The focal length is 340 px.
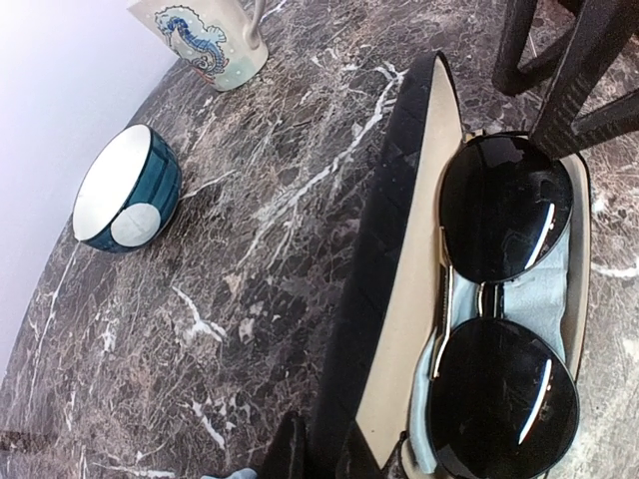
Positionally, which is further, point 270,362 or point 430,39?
point 430,39

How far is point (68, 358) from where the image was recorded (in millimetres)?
291

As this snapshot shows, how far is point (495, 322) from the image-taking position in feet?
0.341

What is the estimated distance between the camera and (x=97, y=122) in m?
0.417

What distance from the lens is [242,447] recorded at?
17.9 cm

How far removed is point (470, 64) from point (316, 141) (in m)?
0.134

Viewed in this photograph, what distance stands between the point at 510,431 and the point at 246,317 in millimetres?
166

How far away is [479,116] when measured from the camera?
196 mm

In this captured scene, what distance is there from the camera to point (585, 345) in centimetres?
12.3

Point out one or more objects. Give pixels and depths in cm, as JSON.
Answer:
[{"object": "open case", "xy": [586, 230], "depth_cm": 10.3}, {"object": "lid", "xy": [384, 259], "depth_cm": 7.7}]

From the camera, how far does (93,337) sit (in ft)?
0.922

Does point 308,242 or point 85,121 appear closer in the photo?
point 308,242

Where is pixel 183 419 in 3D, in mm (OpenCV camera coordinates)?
(-89, 124, 204)

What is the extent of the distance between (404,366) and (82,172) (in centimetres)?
51.3

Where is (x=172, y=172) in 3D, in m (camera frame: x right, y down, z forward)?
(-0.110, -0.055, 0.253)

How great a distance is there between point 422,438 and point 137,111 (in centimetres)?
51.3

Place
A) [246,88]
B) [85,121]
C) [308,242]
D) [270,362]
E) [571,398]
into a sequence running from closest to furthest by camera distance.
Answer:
[571,398] < [270,362] < [308,242] < [246,88] < [85,121]

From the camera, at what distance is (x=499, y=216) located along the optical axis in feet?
0.376
